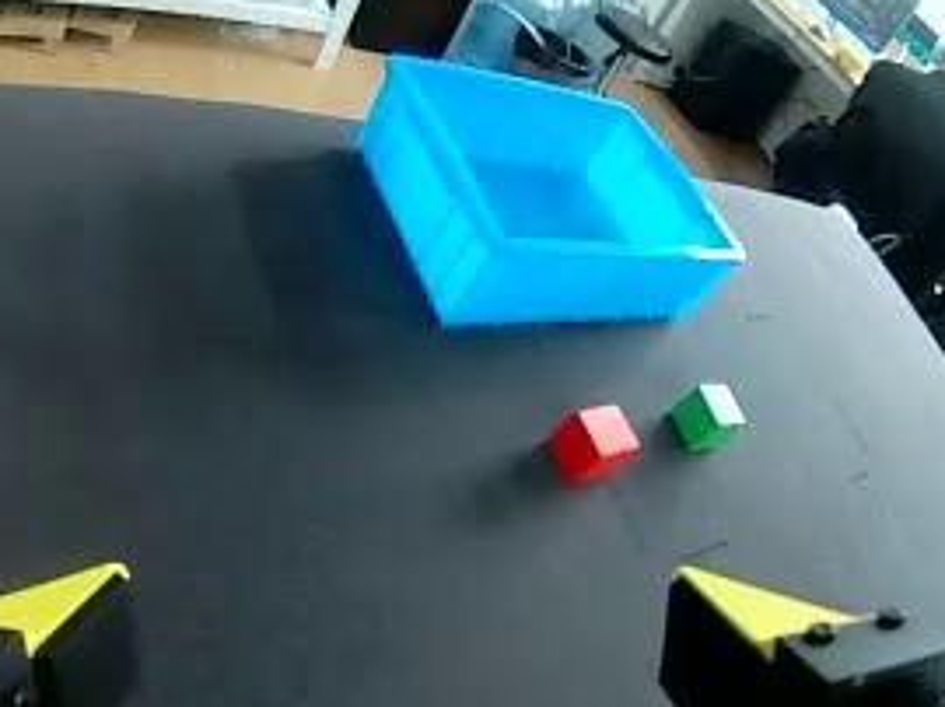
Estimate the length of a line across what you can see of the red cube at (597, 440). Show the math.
True size ≈ 4.6 cm
Edge pixels: (554, 462), (632, 423)
Size in the image = √((632 - 554)² + (462 - 423)²) = 87 px
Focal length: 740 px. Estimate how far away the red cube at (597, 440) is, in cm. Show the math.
Distance from the camera = focal length × true size / size in the image = 740 × 4.6 / 87 = 39.1 cm
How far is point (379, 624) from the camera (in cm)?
27.9
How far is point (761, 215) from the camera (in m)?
0.724
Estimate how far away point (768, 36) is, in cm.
271.5
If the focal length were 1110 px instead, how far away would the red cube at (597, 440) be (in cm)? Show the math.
Distance from the camera = focal length × true size / size in the image = 1110 × 4.6 / 87 = 58.7 cm
